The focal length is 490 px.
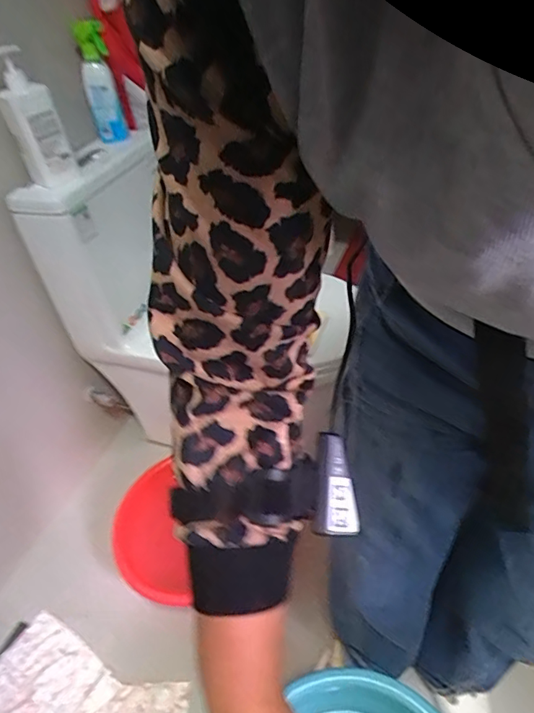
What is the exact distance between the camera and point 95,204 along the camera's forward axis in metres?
0.917

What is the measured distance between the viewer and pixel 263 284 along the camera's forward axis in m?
0.267

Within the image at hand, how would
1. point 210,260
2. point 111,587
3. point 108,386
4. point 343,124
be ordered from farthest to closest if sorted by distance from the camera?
point 108,386, point 111,587, point 210,260, point 343,124

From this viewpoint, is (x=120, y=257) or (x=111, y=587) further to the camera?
(x=111, y=587)

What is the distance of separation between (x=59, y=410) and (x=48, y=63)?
0.763 meters

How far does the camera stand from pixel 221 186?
230 mm

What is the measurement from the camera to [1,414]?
106.1 centimetres

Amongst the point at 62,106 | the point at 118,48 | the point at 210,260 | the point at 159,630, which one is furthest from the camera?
the point at 159,630

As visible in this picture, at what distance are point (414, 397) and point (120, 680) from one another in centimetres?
91.3

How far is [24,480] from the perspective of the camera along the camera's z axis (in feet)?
3.979

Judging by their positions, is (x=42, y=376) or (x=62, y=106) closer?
(x=62, y=106)

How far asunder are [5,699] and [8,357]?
703mm

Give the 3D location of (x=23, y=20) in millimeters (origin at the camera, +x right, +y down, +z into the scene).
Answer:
(-380, -524, 758)

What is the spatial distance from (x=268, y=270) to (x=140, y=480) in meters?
1.014

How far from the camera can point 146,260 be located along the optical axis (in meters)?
1.103

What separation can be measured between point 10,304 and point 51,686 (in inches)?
31.02

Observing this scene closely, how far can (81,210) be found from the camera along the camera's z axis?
2.930 feet

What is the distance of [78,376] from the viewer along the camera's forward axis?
1258 millimetres

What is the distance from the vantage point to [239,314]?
11.04 inches

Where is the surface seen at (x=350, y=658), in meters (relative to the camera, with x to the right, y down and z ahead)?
(0.153, 0.552, 0.888)

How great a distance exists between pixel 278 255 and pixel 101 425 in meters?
1.231

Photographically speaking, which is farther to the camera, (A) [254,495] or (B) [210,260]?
(A) [254,495]

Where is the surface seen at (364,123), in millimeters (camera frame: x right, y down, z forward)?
(38, -90, 187)
